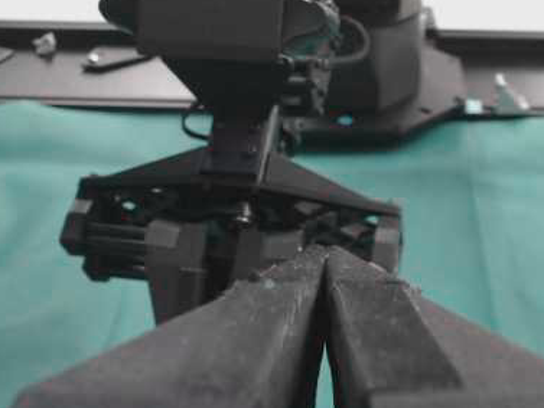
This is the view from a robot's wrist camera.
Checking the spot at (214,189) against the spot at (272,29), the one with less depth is the spot at (272,29).
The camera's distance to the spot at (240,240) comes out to 35.5 centimetres.
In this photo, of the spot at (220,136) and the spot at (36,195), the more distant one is the spot at (36,195).
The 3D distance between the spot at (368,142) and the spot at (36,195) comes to 25.7 centimetres.
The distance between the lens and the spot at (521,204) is 66.4 centimetres.
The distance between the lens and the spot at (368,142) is 72.7 centimetres.
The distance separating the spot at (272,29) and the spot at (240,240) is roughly 8.4 centimetres.
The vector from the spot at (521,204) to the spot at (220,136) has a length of 35.4 centimetres.
